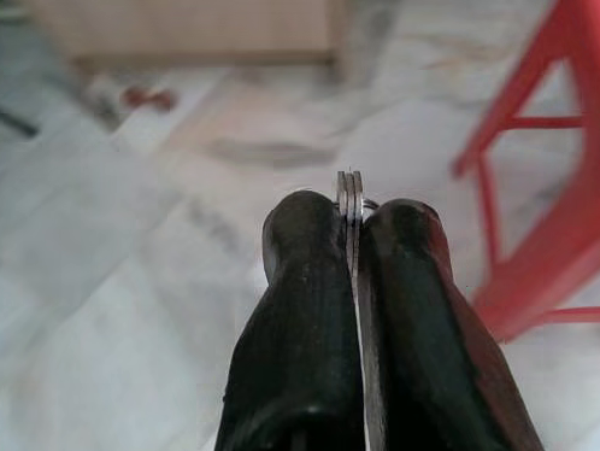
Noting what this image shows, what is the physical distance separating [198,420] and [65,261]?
0.40 m

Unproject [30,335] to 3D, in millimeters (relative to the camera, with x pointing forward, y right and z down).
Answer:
(888, -480, 197)

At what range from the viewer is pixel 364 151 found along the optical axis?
3.073 ft

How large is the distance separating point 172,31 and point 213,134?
209mm

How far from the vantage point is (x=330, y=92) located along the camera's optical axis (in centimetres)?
100.7

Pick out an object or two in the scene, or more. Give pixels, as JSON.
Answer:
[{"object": "thin metal key ring", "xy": [350, 191]}]

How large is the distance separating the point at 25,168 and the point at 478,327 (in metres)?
1.13

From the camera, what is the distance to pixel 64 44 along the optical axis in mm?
982

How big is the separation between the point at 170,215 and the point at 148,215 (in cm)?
4.3

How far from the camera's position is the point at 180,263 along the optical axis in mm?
899

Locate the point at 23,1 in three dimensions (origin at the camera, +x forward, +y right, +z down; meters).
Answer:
(0.900, -0.511, -0.414)

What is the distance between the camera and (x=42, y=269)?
92.9cm

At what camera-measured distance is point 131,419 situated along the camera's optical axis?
0.81m

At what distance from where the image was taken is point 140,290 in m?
0.89

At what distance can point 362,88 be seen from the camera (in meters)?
1.00

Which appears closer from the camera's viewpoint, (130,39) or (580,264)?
(580,264)

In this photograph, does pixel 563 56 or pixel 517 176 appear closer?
pixel 563 56

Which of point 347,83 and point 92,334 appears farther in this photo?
point 347,83
